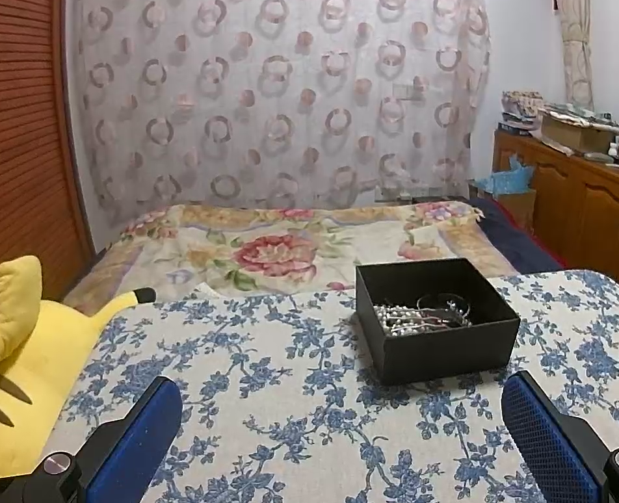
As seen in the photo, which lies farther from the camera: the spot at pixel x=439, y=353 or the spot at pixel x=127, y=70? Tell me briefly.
It would be the spot at pixel x=127, y=70.
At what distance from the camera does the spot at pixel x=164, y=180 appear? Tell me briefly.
Its depth is about 83.8 inches.
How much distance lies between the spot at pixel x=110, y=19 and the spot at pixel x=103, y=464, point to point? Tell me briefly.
About 92.8 inches apart.
